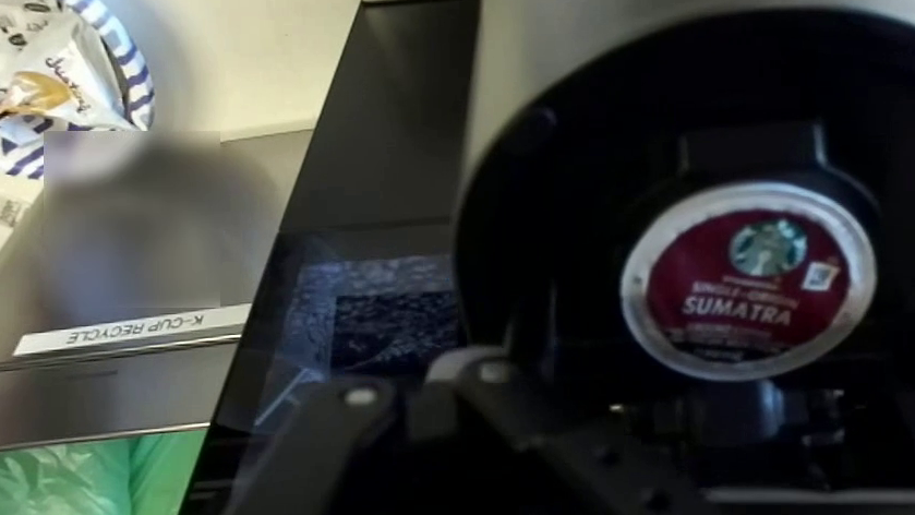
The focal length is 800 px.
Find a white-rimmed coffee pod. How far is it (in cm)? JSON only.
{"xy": [749, 282], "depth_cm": 15.8}
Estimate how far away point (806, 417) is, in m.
0.199
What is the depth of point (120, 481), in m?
0.445
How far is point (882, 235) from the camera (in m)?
0.172
